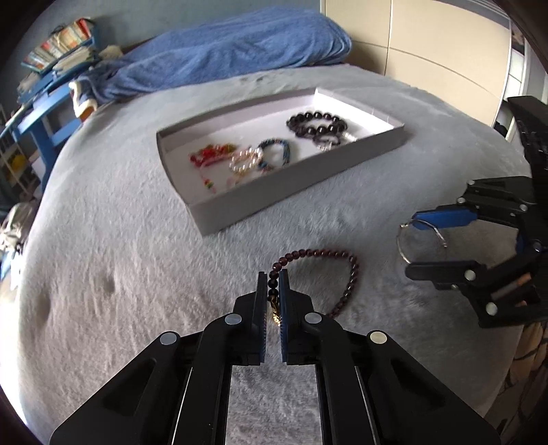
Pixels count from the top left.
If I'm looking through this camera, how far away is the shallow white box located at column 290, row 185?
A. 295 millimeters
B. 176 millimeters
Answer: B.
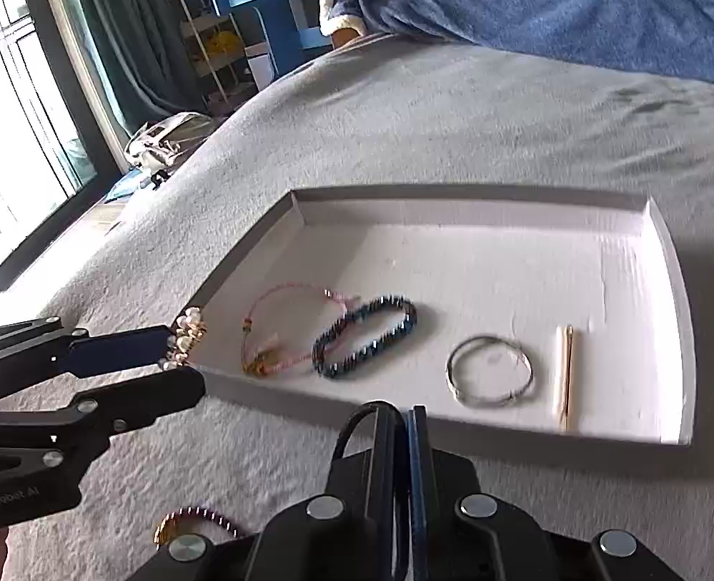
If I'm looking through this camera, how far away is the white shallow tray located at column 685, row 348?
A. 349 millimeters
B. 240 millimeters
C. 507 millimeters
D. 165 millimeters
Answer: D.
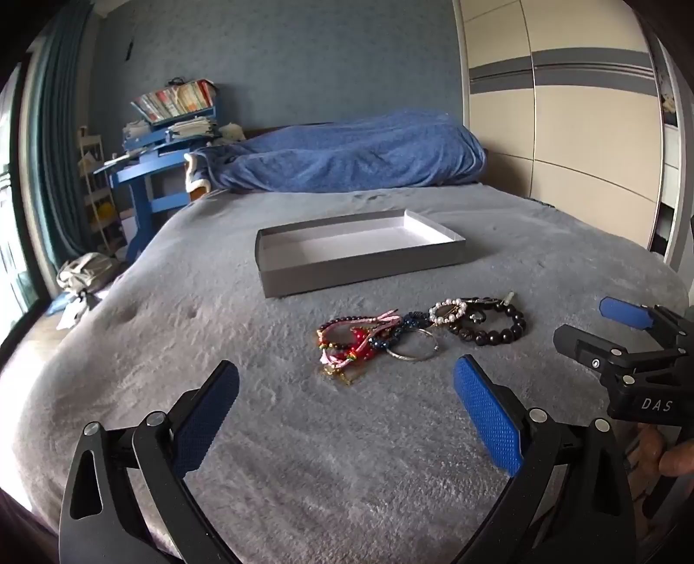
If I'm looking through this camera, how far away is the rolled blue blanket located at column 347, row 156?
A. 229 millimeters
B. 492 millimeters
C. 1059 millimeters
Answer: C.
